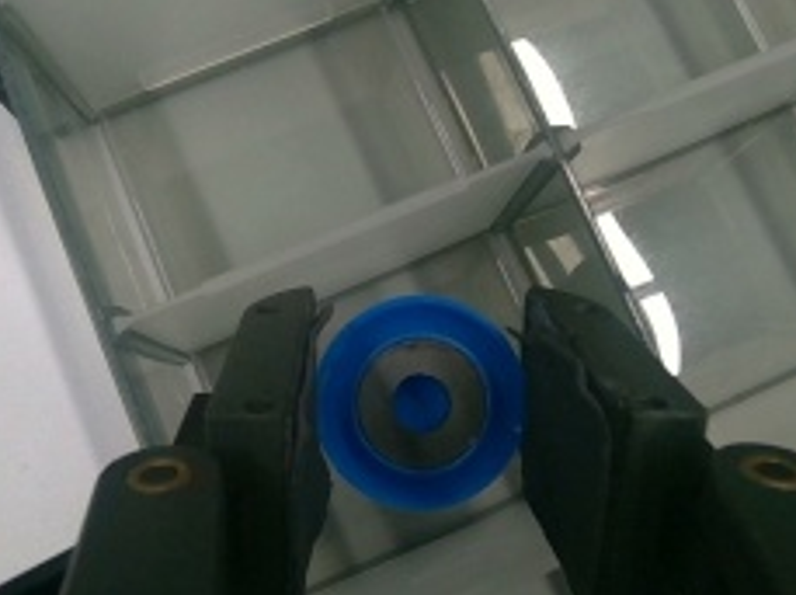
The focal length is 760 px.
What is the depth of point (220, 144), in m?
0.141
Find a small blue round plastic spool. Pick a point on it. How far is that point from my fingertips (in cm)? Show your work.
Where the fingertips would meet: at (412, 360), depth: about 11.2 cm
Small blue round plastic spool: at (408, 318), depth: about 9.1 cm
Forward = object depth - fingertip depth = 9.1 - 11.2 = -2.1 cm
Right of the fingertips: about -0.2 cm
Down from the fingertips: about -0.7 cm
Distance = sqrt(forward^2 + right^2 + down^2) = sqrt((-2.1)^2 + (-0.2)^2 + (-0.7)^2) = 2.2 cm
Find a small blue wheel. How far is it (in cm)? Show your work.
Position in the image: (418, 370)
Opposite edges: (420, 297), (420, 509)
Size in pixels = 509 - 297 = 212 px
Physical size: about 2.6 cm
Depth = focal length * physical size / size in pixels = 760 * 2.6 / 212 = 9.3 cm
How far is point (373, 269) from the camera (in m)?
0.127
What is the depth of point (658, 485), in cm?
6.8
